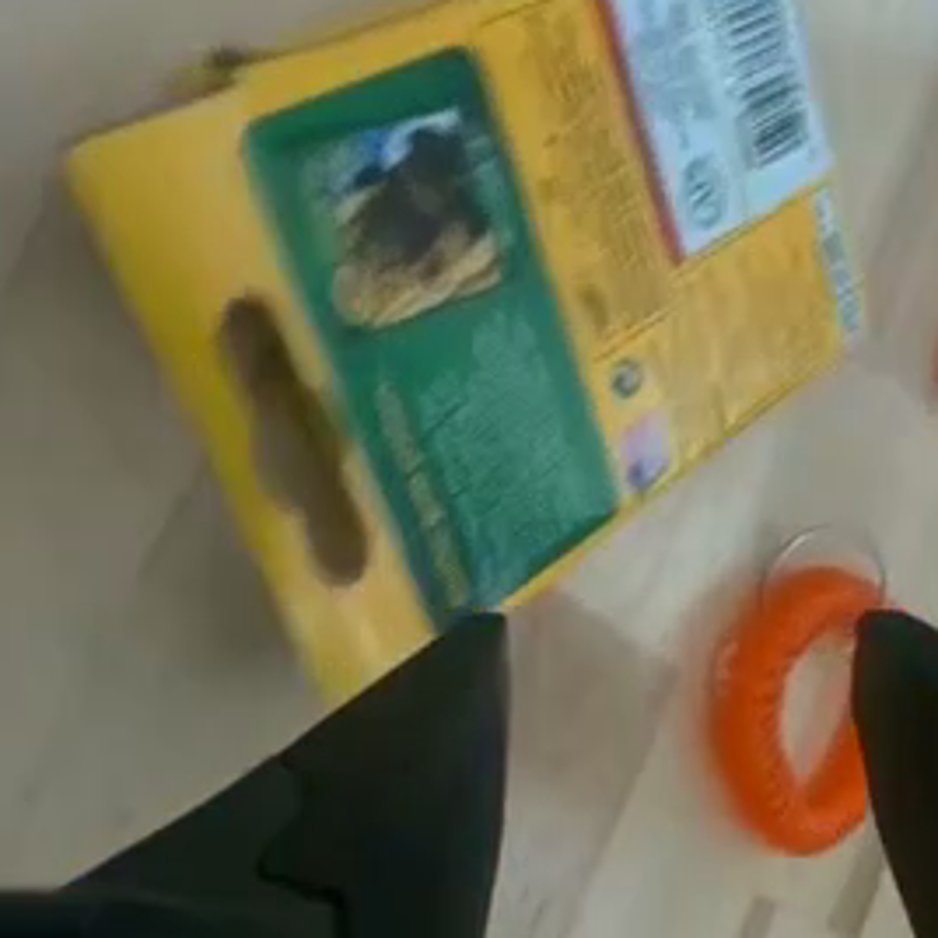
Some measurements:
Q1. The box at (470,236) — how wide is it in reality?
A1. The real-world width of the box at (470,236) is close to 68 millimetres.

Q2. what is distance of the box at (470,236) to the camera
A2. Looking through the camera, the box at (470,236) is about 131 millimetres away.

